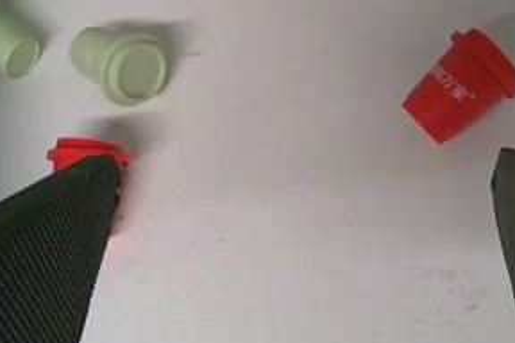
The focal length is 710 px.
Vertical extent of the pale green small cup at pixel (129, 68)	3.1 centimetres
